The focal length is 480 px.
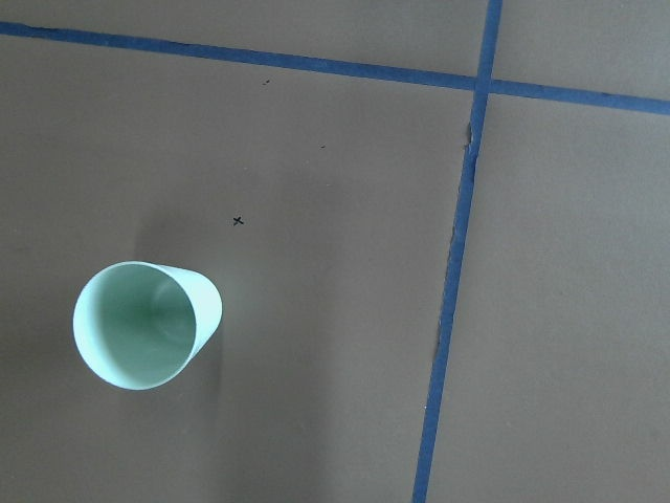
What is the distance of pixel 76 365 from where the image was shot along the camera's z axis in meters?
0.376

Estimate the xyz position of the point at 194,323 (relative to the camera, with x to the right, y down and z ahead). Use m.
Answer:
(-0.108, 0.056, 0.367)

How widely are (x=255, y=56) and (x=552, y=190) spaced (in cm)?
24.1

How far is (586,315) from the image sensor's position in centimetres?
35.3

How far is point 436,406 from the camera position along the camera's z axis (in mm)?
360

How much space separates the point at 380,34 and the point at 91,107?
22.7 centimetres

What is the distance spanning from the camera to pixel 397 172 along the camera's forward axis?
0.359 metres

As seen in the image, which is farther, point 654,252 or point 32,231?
point 32,231

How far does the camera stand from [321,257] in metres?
0.364

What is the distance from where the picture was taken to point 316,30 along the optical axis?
0.362 metres

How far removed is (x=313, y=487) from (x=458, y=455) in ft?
0.365

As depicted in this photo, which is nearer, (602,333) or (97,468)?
(602,333)

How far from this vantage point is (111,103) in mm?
371

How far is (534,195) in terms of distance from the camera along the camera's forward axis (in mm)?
354

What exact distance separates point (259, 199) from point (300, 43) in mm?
121

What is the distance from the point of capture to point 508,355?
357 millimetres

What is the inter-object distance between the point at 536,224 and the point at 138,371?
29.2 centimetres

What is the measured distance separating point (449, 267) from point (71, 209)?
0.293 metres

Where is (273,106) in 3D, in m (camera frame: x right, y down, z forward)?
(-0.047, -0.108, 0.364)

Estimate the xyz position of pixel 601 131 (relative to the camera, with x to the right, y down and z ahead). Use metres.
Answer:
(0.192, -0.086, 0.351)
